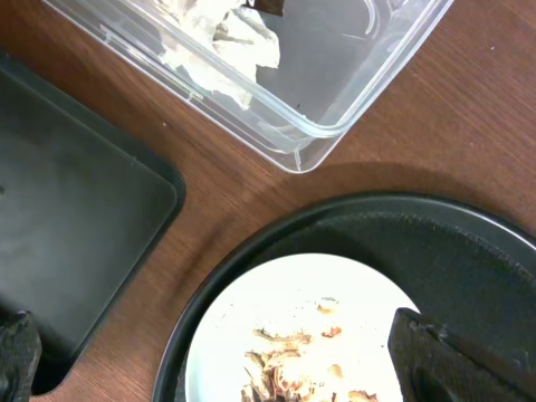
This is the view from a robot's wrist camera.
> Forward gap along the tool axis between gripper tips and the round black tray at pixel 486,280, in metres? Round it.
0.16 m
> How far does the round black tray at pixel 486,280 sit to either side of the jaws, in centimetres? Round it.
right: 22 cm
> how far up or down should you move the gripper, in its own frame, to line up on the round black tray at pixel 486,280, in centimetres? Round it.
down: 11 cm
